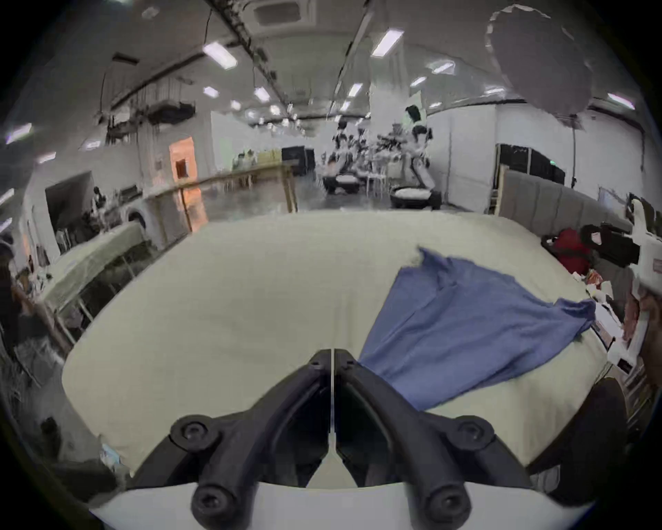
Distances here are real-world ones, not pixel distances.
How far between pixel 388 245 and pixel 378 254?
0.083 metres

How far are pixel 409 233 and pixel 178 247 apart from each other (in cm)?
105.6

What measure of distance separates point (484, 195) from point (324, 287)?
9.859 ft

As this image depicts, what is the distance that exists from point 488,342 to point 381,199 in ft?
10.825

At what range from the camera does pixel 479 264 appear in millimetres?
504

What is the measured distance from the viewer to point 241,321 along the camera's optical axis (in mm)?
361

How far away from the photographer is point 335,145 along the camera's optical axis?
3.277m

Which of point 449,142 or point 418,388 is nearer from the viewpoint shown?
point 418,388

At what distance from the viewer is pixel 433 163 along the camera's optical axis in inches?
124.57

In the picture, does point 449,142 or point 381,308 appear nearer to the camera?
point 381,308

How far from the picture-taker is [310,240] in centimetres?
70.0

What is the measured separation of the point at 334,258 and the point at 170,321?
47.2 cm

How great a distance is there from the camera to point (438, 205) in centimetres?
231.4

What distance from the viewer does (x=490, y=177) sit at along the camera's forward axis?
1.957 meters

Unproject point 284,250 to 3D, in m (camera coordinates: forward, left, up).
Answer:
(0.638, 0.155, 0.051)

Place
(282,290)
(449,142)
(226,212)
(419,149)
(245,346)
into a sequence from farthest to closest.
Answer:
1. (226,212)
2. (449,142)
3. (419,149)
4. (282,290)
5. (245,346)

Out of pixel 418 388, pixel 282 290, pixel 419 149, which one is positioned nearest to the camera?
pixel 418 388

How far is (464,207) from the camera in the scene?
2626 mm

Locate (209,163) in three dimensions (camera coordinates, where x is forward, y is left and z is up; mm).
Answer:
(5160, 4073, 3436)

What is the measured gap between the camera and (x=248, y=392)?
231 mm

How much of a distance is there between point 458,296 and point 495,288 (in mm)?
133

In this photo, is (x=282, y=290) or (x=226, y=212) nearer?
(x=282, y=290)

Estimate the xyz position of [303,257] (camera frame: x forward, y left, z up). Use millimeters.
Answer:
(586, 82, 24)
